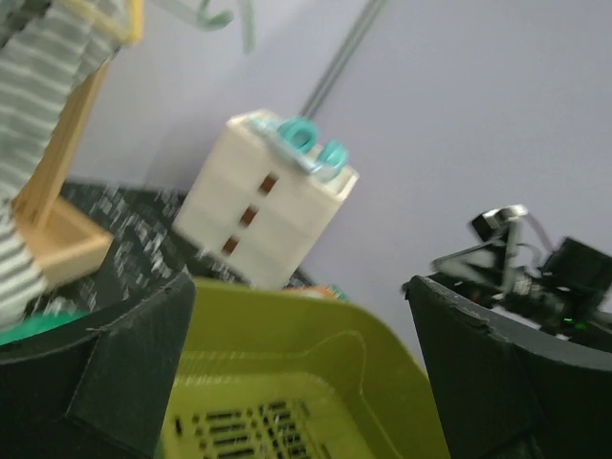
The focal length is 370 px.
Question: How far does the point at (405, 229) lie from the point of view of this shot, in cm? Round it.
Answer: approx. 92 cm

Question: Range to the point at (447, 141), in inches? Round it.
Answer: approx. 34 in

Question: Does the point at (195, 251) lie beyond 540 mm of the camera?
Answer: yes

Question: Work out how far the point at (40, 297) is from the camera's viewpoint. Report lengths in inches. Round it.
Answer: approx. 18 in

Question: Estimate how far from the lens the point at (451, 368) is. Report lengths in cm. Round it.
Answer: approx. 11 cm

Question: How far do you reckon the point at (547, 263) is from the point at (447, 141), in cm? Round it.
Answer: approx. 47 cm

